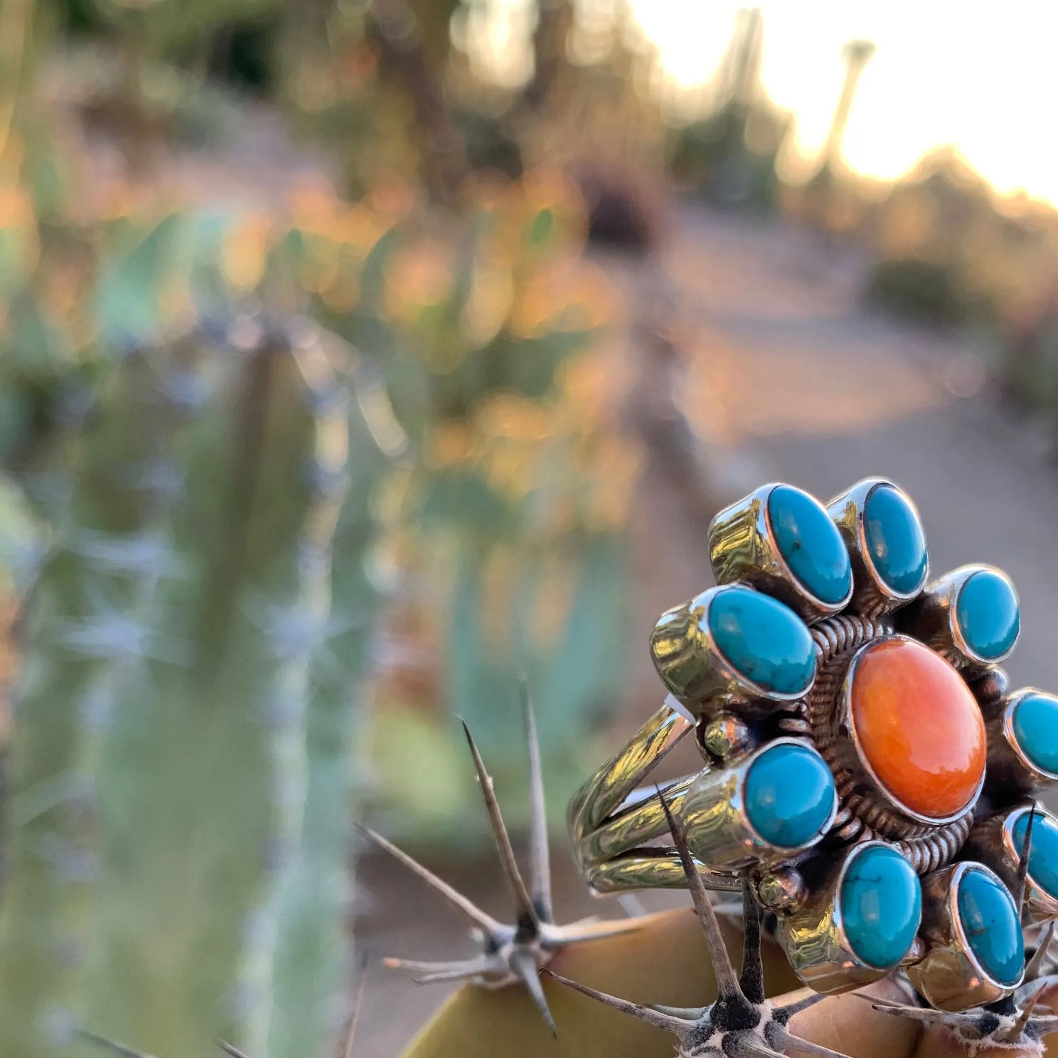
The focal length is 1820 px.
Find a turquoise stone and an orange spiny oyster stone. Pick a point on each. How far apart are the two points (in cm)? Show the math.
Turquoise stone: at (880, 905), depth ≈ 10.1 cm
Orange spiny oyster stone: at (917, 727), depth ≈ 10.8 cm
Difference in the image plane ≈ 1.1 cm
Depth difference = 10.8 - 10.1 = 0.7 cm
Straight-line distance = sqrt(difference in the image plane^2 + depth difference^2) = sqrt(1.1^2 + 0.7^2) = 1.3 cm
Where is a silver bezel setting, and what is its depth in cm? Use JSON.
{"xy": [762, 555], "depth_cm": 10.9}
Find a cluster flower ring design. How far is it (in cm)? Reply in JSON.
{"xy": [849, 752], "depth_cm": 10.9}
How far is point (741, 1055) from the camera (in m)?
0.10
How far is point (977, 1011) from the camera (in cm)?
10.9
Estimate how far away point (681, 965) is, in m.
0.12
